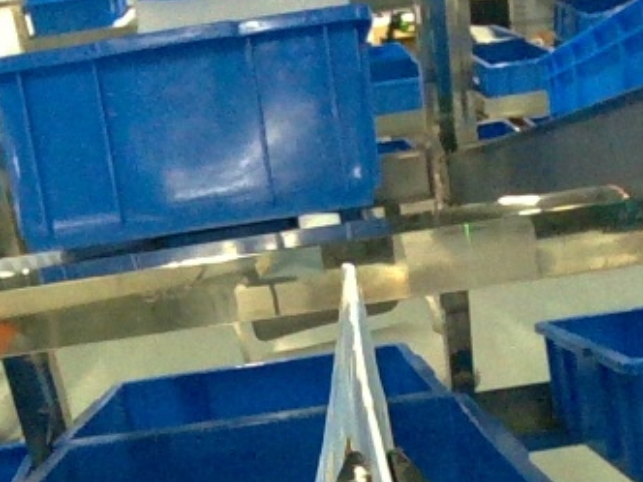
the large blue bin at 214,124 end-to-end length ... 0.323 m
